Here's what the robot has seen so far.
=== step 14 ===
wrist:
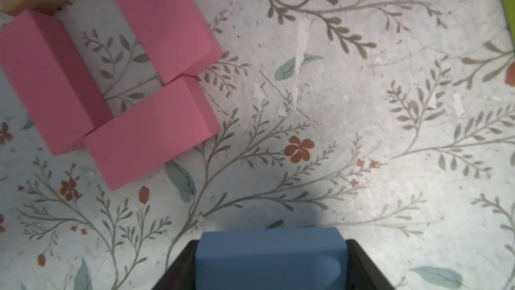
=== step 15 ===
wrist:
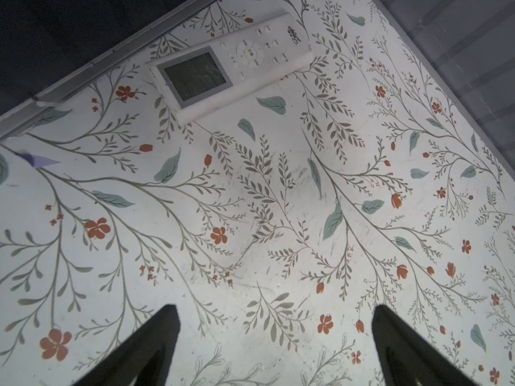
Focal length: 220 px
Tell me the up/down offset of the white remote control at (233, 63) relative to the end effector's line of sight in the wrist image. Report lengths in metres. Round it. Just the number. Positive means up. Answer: 0.10
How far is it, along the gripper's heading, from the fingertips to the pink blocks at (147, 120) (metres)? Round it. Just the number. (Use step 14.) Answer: 0.03
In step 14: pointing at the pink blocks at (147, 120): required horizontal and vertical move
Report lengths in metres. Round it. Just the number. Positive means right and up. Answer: (-0.06, 0.04)
